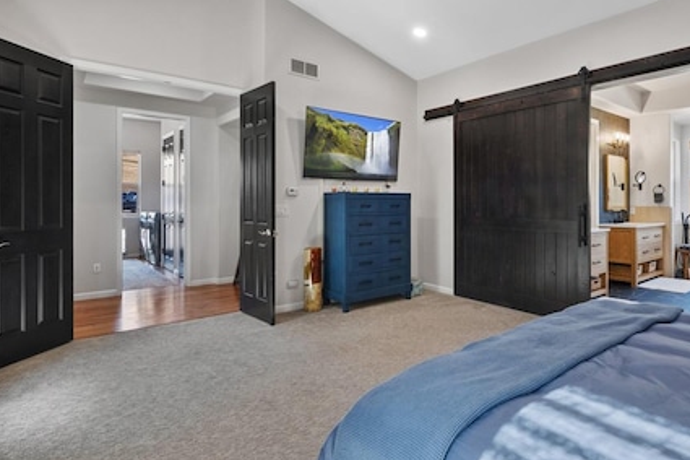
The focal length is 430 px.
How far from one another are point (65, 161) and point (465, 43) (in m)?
4.06

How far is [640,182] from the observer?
21.6 feet

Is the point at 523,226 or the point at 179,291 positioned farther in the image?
the point at 179,291

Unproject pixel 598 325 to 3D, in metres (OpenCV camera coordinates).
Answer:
(1.12, 0.42, 1.77)

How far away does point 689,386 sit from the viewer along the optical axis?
121cm

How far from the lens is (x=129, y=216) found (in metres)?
9.60

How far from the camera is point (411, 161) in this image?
19.5ft

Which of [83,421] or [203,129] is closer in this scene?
[83,421]

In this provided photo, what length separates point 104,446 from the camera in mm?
2410

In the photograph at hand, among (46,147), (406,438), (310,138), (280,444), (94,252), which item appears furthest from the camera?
(94,252)

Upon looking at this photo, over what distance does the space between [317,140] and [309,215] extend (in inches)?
34.2

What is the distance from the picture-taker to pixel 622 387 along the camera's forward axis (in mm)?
1217

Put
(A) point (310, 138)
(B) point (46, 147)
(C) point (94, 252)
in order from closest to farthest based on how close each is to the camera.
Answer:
(B) point (46, 147)
(A) point (310, 138)
(C) point (94, 252)

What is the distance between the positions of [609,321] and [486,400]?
1.05 m

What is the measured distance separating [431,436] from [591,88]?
402 centimetres

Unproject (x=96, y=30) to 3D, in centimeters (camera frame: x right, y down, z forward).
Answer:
(-214, -178, 416)

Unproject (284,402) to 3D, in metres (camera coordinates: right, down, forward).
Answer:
(-0.34, 1.05, 2.76)

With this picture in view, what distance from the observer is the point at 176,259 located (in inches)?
294

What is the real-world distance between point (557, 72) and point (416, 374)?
13.0ft

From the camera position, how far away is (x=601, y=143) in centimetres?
615

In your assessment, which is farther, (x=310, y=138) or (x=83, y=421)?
(x=310, y=138)

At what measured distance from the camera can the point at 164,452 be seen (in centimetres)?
231

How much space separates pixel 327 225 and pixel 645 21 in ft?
12.4
